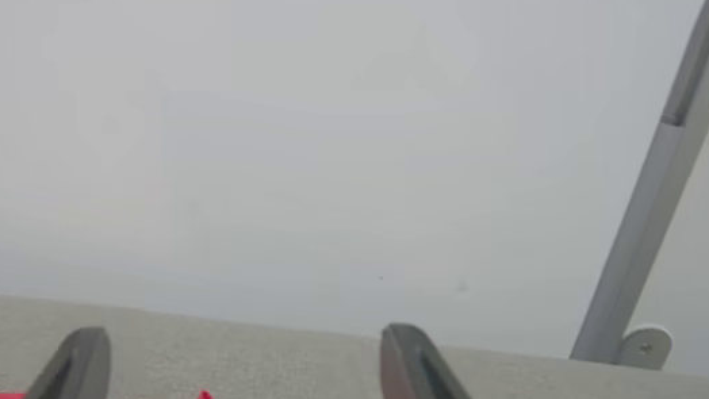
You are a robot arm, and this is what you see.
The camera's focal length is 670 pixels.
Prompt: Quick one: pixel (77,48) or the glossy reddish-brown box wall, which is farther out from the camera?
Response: not in frame

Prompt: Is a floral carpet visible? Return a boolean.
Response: false

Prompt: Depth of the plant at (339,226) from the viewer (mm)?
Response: no plant in view

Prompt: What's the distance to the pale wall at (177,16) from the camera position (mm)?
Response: 458

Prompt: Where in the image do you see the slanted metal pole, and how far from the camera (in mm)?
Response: (705,69), 531mm

